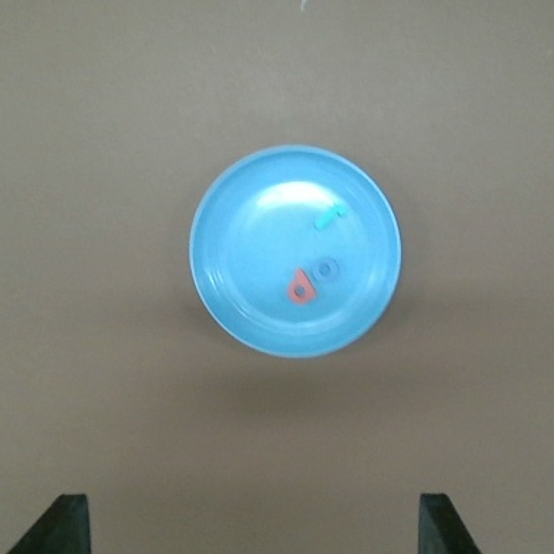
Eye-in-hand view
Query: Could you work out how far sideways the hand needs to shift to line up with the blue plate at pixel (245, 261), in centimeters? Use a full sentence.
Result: The lateral offset of the blue plate at pixel (245, 261) from the gripper fingertips is 3.5 centimeters to the left.
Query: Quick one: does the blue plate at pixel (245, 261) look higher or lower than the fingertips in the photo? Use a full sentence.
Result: In the photo, the blue plate at pixel (245, 261) appears higher than the fingertips.
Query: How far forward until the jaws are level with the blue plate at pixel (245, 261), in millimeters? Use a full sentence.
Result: The approach-axis offset between the TCP and the blue plate at pixel (245, 261) is 388 millimeters.
